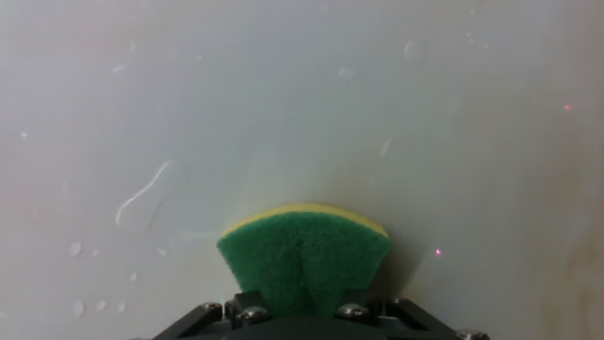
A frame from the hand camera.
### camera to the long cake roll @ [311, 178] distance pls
Not visible.

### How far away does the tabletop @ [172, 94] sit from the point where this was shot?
About 0.256 meters.

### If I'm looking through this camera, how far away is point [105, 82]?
About 0.254 meters.

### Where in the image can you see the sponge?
[302, 255]

